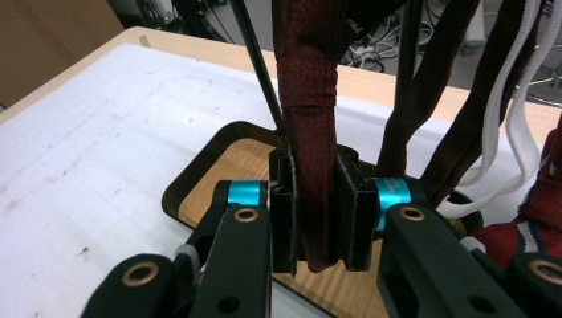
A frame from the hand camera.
Along the viewing direction, how far away is the spot at pixel 249,69? Answer in cm. Just the number.
=> 37.0
The spot at pixel 196,32 vs the spot at pixel 80,160: how much deeper into the scene is the first? Answer in cm. Just the number.
=> 96.4
Looking from the camera, how much further away is the spot at pixel 358,118 than the spot at pixel 460,126? Answer in cm. Just the number.
=> 16.5
How far back from the lens is the dark red strap at 312,133? Answer in cm. Just the number.
=> 8.7
What distance separates the spot at pixel 411,200 from the camera? Answer in cm. Just the number.
=> 7.8
Can you tell if the spot at pixel 171,35 is more than 85 cm away from the camera?
=> nope
